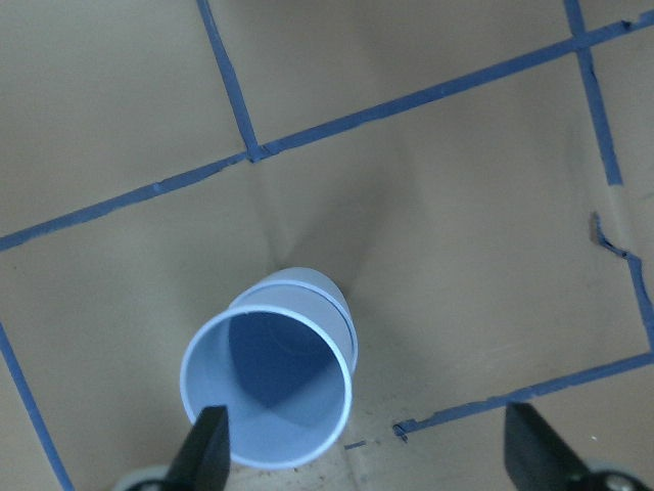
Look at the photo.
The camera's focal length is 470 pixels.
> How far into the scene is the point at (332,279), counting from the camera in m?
0.357
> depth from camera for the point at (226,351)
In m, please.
0.271
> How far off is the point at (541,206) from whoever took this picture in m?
0.342
